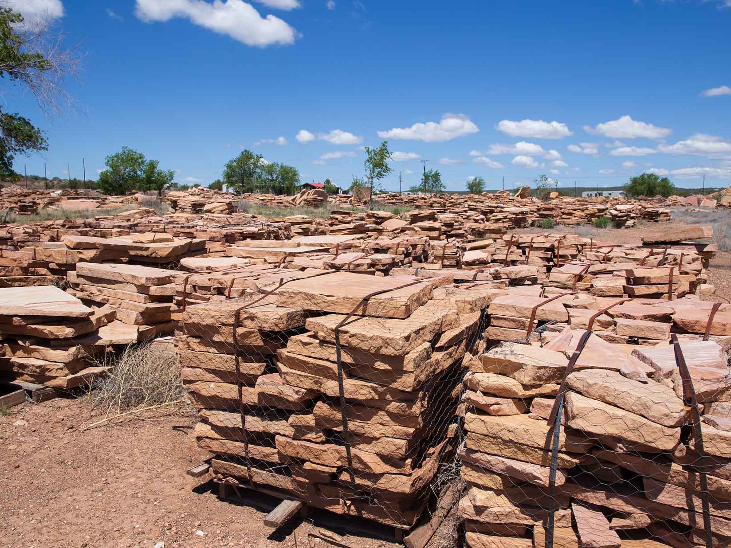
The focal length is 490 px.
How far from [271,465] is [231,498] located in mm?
596

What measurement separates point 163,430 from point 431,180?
192 feet

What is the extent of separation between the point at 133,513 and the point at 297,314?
217 centimetres

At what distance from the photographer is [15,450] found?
498 centimetres

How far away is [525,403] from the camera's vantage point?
2987 mm

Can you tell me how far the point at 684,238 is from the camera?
982 centimetres

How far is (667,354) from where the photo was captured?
312 cm

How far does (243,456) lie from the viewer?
399 cm

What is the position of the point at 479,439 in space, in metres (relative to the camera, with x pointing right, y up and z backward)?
(0.70, -1.01, -2.94)

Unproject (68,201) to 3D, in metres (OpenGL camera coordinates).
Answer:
(-17.95, 4.38, -29.84)

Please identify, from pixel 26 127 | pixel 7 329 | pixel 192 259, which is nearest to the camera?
pixel 7 329

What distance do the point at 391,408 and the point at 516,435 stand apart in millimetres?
839

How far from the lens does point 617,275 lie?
6393 mm

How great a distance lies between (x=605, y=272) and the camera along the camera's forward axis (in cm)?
689

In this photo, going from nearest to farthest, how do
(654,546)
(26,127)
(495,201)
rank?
(654,546) → (26,127) → (495,201)

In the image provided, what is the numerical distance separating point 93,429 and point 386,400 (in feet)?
12.8

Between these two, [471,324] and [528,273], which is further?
[528,273]

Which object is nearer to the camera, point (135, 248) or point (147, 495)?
point (147, 495)

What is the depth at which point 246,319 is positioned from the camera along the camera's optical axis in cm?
383

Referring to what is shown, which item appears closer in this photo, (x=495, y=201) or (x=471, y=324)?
(x=471, y=324)

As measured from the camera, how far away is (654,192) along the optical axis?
59959 mm

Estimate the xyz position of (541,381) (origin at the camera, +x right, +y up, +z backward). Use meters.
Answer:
(1.07, -0.66, -2.93)

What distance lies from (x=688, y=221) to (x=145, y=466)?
32586 millimetres
